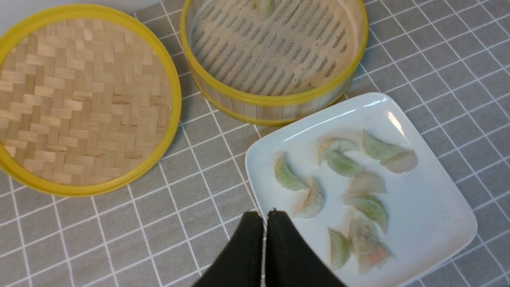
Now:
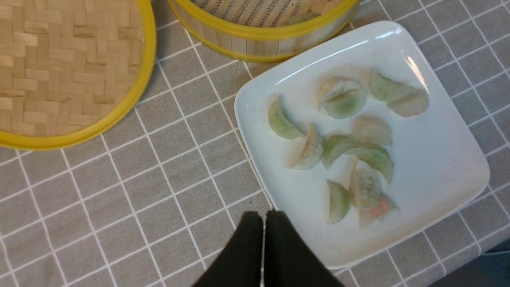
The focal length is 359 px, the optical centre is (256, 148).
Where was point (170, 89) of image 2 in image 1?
[190, 147]
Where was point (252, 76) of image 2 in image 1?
[260, 136]
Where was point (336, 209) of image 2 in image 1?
[337, 254]
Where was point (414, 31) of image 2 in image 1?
[402, 101]
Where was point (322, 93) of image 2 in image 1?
[322, 150]
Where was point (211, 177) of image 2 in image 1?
[222, 224]
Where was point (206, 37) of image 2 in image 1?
[223, 104]
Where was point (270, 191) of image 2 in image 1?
hidden
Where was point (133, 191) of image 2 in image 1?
[152, 236]
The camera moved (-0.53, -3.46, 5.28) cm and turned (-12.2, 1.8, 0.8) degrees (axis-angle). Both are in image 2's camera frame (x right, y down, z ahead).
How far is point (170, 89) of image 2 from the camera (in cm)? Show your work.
In image 1: (190, 147)
Lens distortion: small
Without the rotation = (190, 147) rotated by (12.2, -1.8, -0.8) degrees = (176, 70)
Parallax in y = 70 - 89 = -19 px
Pixels from centre = 70 - 148 = -78 px
Depth = (focal length · move down - pixels from centre · move ahead) / parallax = (359 · (-3.46) - (-78) · 5.28) / (-19) = (-1242.14 - (-411.84)) / (-19) = -830.3 / (-19) = 43.7 cm
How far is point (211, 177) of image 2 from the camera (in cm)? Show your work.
In image 1: (222, 224)
Lens distortion: small
Without the rotation = (222, 224) rotated by (12.2, -1.8, -0.8) degrees = (212, 147)
Parallax in y = 147 - 177 = -30 px
Pixels from centre = 147 - 148 = -1 px
Depth = (focal length · move down - pixels from centre · move ahead) / parallax = (359 · (-3.46) - (-1) · 5.28) / (-30) = (-1242.14 - (-5.28)) / (-30) = -1236.86 / (-30) = 41.2 cm
